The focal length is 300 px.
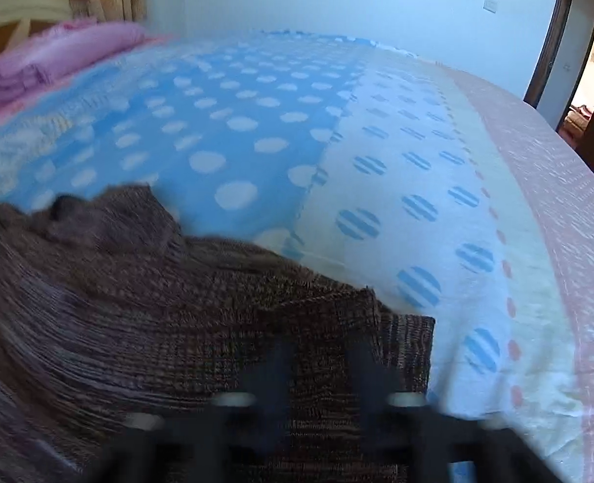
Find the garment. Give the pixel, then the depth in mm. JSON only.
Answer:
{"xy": [117, 319], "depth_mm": 127}

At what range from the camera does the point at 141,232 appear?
0.539 feet

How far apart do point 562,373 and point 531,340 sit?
0.119ft

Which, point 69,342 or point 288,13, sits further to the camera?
point 288,13

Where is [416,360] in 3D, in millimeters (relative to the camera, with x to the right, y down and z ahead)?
(54, 54, 121)

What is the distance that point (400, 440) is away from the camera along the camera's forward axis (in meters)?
0.058

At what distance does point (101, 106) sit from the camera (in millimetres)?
361

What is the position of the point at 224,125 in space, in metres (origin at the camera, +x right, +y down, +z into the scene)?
(-0.078, -0.124, 0.295)

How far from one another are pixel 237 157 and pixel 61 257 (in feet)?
0.532

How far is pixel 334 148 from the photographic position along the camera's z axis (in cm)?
26.2

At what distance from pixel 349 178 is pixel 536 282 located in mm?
173

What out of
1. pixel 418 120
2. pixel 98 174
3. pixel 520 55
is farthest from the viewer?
pixel 520 55

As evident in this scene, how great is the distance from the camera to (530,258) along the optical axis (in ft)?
0.636

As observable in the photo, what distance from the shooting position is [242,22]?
1.625m

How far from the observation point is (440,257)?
18.5 centimetres

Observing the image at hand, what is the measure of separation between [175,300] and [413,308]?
12.8 centimetres

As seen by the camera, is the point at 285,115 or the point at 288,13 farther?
the point at 288,13

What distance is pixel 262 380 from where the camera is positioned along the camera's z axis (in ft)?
0.268
